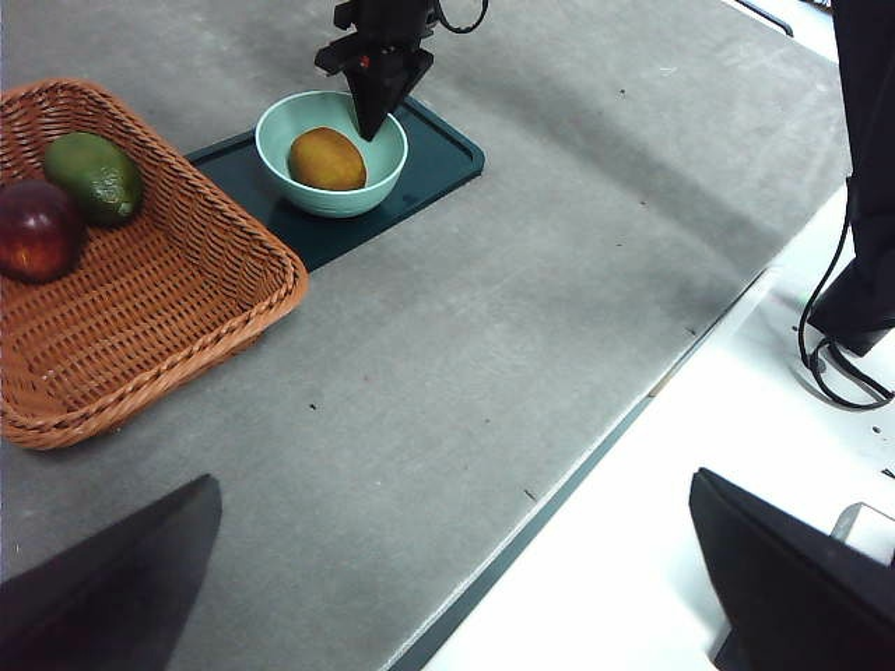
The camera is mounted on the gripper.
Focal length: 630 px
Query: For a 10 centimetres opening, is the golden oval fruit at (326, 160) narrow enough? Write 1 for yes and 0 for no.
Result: 1
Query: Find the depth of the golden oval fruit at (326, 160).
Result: Maybe 20 inches.
